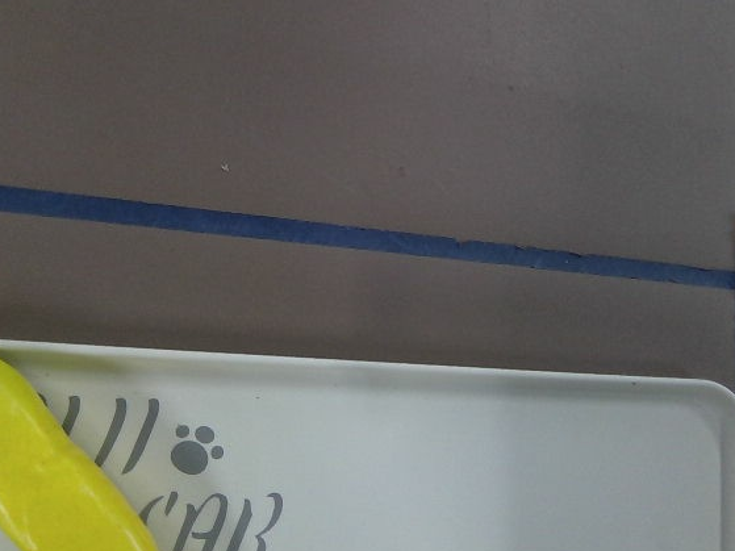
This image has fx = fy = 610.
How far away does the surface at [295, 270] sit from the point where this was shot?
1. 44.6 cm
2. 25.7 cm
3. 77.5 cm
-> 2
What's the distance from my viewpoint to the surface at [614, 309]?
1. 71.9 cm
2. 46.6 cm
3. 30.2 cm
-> 3
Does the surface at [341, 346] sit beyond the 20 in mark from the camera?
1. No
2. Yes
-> 1
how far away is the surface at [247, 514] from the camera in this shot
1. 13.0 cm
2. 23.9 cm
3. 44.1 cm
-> 2
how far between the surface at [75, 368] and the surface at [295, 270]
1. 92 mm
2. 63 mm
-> 1
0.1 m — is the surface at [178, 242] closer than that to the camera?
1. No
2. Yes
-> 1
